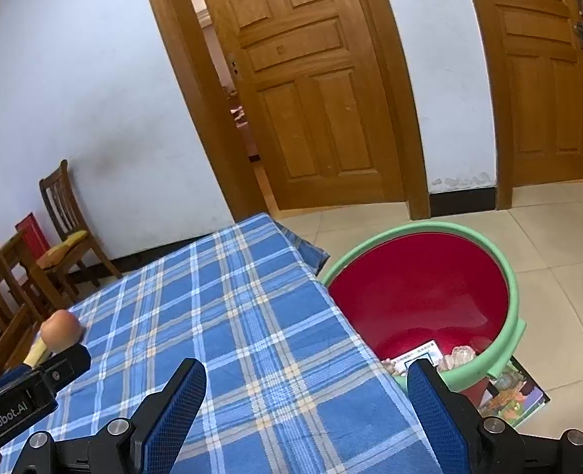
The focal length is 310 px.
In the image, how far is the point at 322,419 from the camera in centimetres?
20.3

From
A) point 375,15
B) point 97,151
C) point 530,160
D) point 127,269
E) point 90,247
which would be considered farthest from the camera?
point 127,269

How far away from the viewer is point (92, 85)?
1297mm

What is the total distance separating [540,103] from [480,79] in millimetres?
557

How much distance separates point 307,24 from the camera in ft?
4.188

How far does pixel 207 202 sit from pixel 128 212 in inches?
22.06

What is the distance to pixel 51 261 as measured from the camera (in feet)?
4.643

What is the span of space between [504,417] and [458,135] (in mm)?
1181

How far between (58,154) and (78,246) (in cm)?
63.0

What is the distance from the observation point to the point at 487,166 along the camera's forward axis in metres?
1.213

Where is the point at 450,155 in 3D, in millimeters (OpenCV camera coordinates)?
(696, -386, 1234)

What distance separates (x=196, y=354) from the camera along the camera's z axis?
0.306 m

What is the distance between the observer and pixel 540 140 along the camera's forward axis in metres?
1.270

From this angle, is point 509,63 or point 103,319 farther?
point 509,63

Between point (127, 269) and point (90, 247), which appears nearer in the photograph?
point (90, 247)

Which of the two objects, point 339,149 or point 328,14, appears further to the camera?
point 339,149

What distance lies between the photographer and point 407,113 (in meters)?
1.178

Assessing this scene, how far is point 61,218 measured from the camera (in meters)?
1.697

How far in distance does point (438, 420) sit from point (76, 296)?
1991 mm

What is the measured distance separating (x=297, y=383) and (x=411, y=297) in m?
0.287

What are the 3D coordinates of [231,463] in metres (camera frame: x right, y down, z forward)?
(-0.049, 0.169, 0.187)

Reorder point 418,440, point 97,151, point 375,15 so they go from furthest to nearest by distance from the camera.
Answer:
point 97,151
point 375,15
point 418,440

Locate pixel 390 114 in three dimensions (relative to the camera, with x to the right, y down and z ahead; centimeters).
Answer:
(46.5, -60.9, 138.0)
